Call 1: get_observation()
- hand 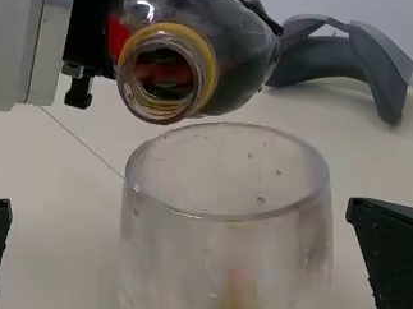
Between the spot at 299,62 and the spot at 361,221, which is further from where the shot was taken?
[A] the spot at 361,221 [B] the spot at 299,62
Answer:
[B] the spot at 299,62
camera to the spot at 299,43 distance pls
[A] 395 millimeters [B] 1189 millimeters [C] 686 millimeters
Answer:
[C] 686 millimeters
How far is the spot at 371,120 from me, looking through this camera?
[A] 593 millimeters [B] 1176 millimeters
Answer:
[A] 593 millimeters
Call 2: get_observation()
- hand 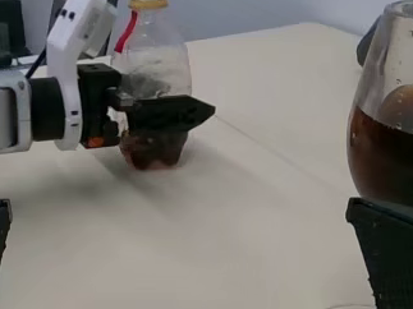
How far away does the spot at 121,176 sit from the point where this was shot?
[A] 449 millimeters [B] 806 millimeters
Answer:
[A] 449 millimeters
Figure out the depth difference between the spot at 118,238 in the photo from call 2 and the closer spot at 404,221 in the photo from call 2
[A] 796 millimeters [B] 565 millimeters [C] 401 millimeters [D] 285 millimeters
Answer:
[D] 285 millimeters
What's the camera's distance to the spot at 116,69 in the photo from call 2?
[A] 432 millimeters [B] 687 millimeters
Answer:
[A] 432 millimeters
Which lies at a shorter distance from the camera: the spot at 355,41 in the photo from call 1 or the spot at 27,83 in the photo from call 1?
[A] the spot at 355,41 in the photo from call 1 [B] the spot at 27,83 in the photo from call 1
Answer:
[B] the spot at 27,83 in the photo from call 1
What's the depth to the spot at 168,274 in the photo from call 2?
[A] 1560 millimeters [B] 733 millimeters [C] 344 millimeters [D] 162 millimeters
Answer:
[C] 344 millimeters
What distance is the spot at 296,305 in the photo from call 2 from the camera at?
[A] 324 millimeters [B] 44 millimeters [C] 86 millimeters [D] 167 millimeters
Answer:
[A] 324 millimeters
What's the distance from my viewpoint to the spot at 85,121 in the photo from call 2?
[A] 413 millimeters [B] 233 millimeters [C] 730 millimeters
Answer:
[A] 413 millimeters
